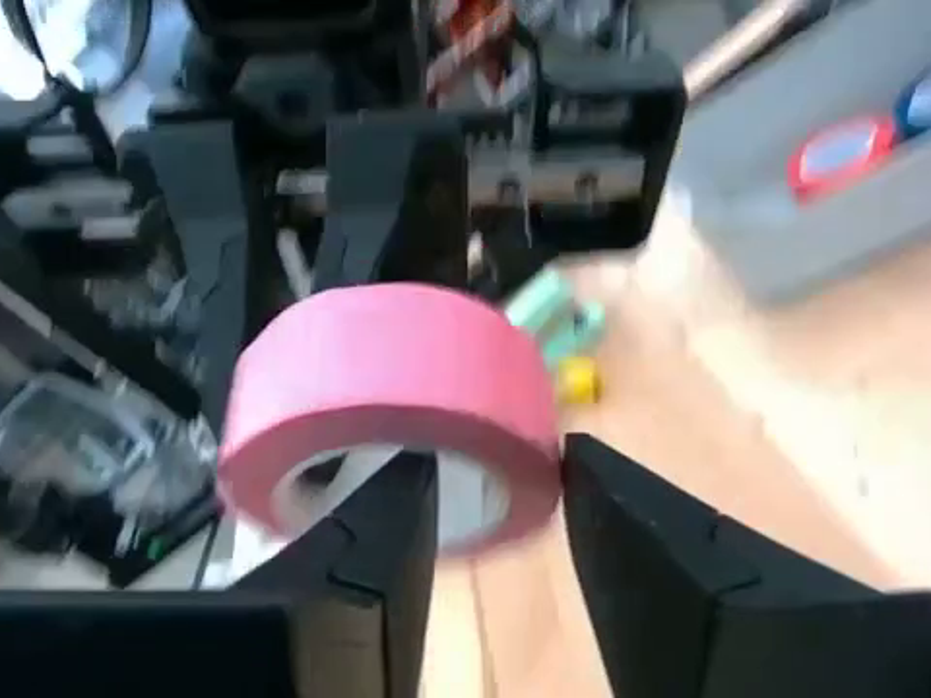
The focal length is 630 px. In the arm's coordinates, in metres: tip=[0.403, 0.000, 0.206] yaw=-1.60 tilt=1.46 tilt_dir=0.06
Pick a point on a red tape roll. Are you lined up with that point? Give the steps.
Red tape roll: at (388, 367)
Going straight down, the gripper lands at: (497, 461)
Error right in the picture ≈ 0.001 m
Error up in the picture ≈ -0.005 m (measured in the arm's xy plane; from this camera angle, the point appears above the landing spot)
Picture right, in the arm's axes = (cos(yaw), sin(yaw)) = (cos(-1.60), sin(-1.60)) = (-0.029, -1.000)
Picture up, in the arm's axes = (-sin(yaw), cos(yaw)) = (1.000, -0.029)
Move = error right · picture right + error up · picture up = 0.001 · (-0.029, -1.000) + (-0.005) · (1.000, -0.029) = (-0.005, -0.001) m
Target = tip + move = (0.403, 0.000) + (-0.005, -0.001) = (0.398, -0.001) m
Length of the move = √((-0.005)² + (-0.001)²) = 0.005 m
Lined up (within 0.02 m)? 0.005 < 0.02, so yes
